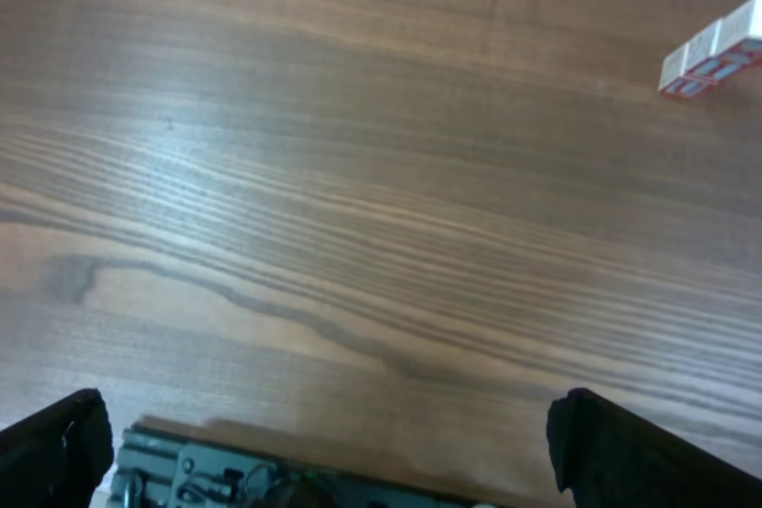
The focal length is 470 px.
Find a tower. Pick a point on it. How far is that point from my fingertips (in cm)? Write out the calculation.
Where the fingertips would meet: at (333, 415), depth ~ 9.5 cm
Tower: at (723, 48), depth ~ 33.8 cm
Forward = object depth - fingertip depth = 33.8 - 9.5 = 24.3 cm
Right of the fingertips ~ 28.1 cm
Down from the fingertips ~ -18.0 cm
Distance = sqrt(forward**2 + right**2 + down**2) = sqrt(24.3**2 + 28.1**2 + (-18.0)**2) = 41.3 cm
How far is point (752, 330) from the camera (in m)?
0.38
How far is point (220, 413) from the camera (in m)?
0.39
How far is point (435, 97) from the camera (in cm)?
40.8
